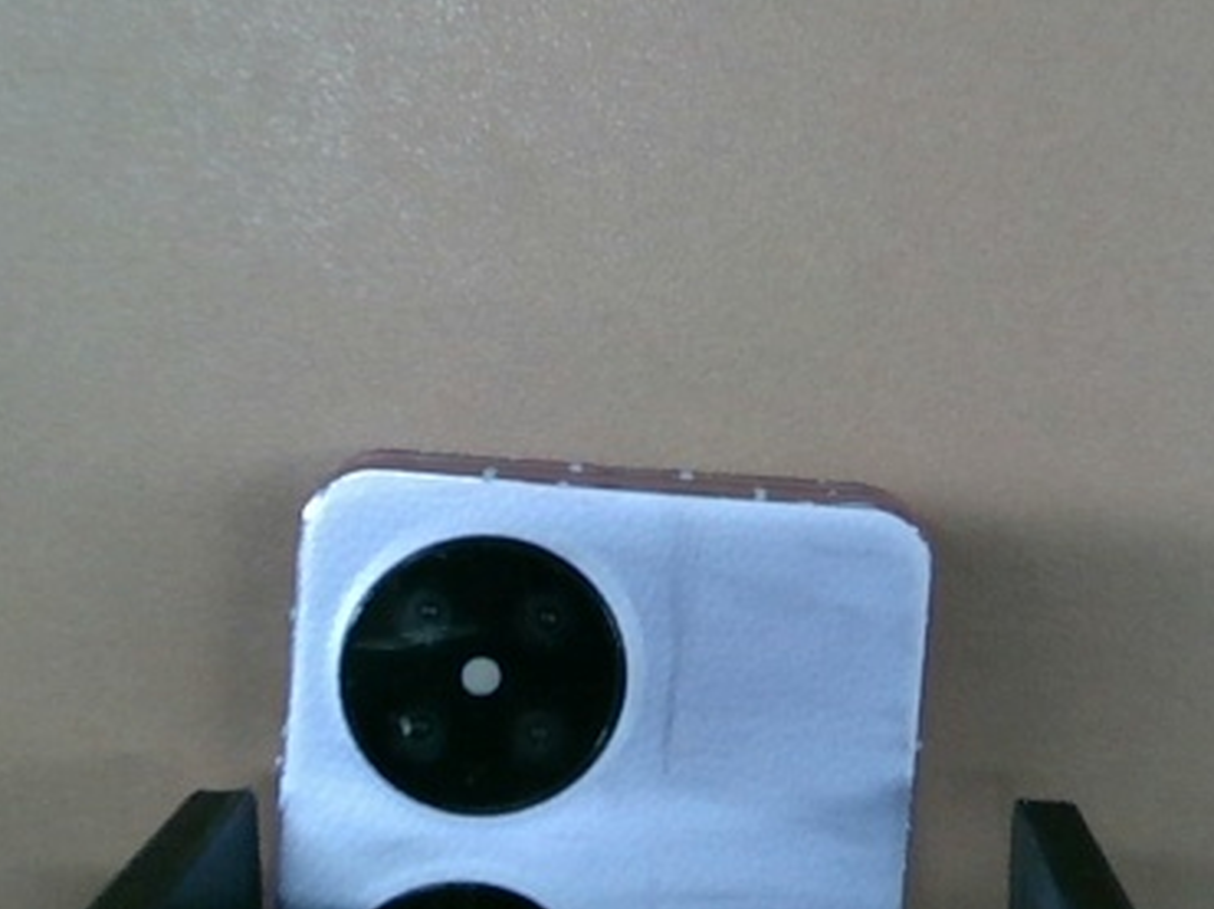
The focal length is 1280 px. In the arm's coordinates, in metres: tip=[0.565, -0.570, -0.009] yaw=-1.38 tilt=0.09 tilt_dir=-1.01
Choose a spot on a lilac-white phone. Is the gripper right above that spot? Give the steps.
Lilac-white phone: at (615, 805)
Where the gripper would land: (639, 826)
Error right in the picture ≈ -0.002 m
Error up in the picture ≈ 0.014 m
Picture right, in the arm's axes = (cos(yaw), sin(yaw)) = (cos(-1.38), sin(-1.38)) = (0.190, -0.982)
Picture up, in the arm's axes = (-sin(yaw), cos(yaw)) = (0.982, 0.190)
Move = error right × picture right + error up × picture up = -0.002 × (0.190, -0.982) + 0.014 × (0.982, 0.190) = (0.013, 0.005) m
Target = tip + move = (0.565, -0.570) + (0.013, 0.005) = (0.578, -0.565) m
Length of the move = √(0.013² + 0.005²) = 0.014 m
Lined up (within 0.02 m)? 0.014 < 0.02, so yes
